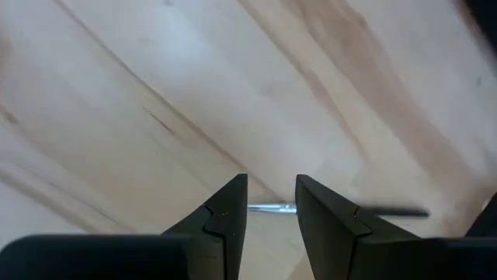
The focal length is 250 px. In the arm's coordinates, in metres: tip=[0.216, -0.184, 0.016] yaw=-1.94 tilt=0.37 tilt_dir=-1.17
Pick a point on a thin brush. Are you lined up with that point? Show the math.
Thin brush: at (396, 211)
Where the gripper would land: (252, 169)
Error right in the picture ≈ 0.103 m
Error up in the picture ≈ -0.035 m
Picture right, in the arm's axes = (cos(yaw), sin(yaw)) = (cos(-1.94), sin(-1.94)) = (-0.361, -0.933)
Picture up, in the arm's axes = (-sin(yaw), cos(yaw)) = (0.933, -0.361)
Move = error right × picture right + error up × picture up = 0.103 × (-0.361, -0.933) + (-0.035) × (0.933, -0.361) = (-0.070, -0.083) m
New position = tip + move = (0.216, -0.184) + (-0.070, -0.083) = (0.146, -0.267) m
Length of the move = √((-0.070)² + (-0.083)²) = 0.109 m
Lined up (within 0.02 m)? 0.109 ≥ 0.02, so no
